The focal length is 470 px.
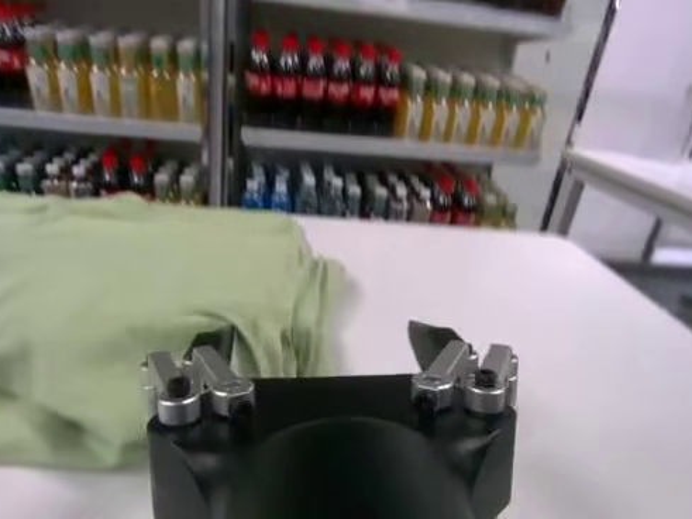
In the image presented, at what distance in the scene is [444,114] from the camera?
4.371 ft

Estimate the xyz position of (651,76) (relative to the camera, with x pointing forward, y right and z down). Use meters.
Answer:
(2.029, 1.309, -0.780)

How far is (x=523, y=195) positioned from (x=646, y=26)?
1.00 m

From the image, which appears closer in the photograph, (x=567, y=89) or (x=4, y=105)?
(x=4, y=105)

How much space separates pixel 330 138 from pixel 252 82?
9.84 inches

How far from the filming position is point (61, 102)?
119.0 centimetres

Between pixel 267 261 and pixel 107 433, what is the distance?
214 millimetres

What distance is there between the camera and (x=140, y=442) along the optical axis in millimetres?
228

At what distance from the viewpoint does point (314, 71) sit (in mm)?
1252

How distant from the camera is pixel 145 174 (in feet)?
4.24

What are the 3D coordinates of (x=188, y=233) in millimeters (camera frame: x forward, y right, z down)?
(450, -153, -25)

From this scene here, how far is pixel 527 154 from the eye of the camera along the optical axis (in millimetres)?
1383

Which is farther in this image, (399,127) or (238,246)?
(399,127)

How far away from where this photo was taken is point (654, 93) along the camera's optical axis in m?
2.06

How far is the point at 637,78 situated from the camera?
2.02 meters

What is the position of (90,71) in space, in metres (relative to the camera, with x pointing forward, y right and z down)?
(1.184, -0.657, -0.484)

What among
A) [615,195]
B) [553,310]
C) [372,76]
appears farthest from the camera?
[372,76]

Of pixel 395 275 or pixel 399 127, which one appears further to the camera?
pixel 399 127

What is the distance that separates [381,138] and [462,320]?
1.01 m

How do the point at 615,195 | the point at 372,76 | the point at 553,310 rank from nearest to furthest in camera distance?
the point at 553,310 < the point at 615,195 < the point at 372,76

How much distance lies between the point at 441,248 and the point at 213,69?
2.781ft

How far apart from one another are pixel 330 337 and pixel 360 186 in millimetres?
1193

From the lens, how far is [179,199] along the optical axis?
133.8 centimetres
